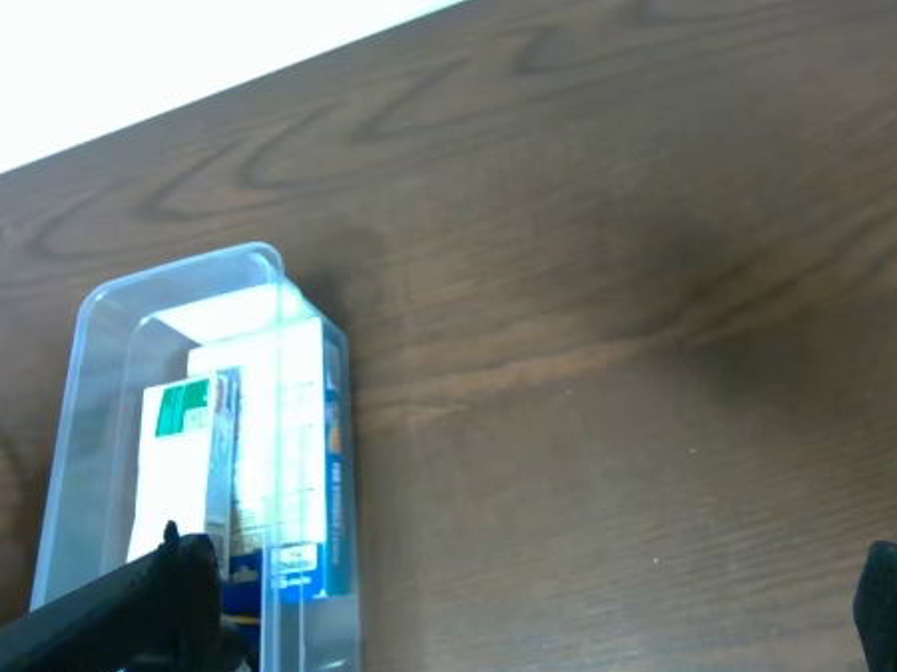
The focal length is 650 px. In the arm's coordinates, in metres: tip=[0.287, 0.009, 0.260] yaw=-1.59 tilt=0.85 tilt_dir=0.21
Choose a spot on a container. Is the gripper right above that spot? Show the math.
Container: at (168, 318)
Going straight down, the gripper lands at: (666, 615)
Offset right in the image ≈ -0.292 m
Offset up in the image ≈ 0.169 m
Image right, in the arm's axes = (cos(yaw), sin(yaw)) = (cos(-1.59), sin(-1.59)) = (-0.019, -1.000)
Image up, in the arm's axes = (-sin(yaw), cos(yaw)) = (1.000, -0.019)
Move = offset right × image right + offset up × image up = -0.292 × (-0.019, -1.000) + 0.169 × (1.000, -0.019) = (0.175, 0.289) m
Goal = tip + move = (0.287, 0.009) + (0.175, 0.289) = (0.462, 0.298) m
Length of the move = √(0.175² + 0.289²) = 0.338 m
Lined up (within 0.02 m)? 0.338 ≥ 0.02, so no
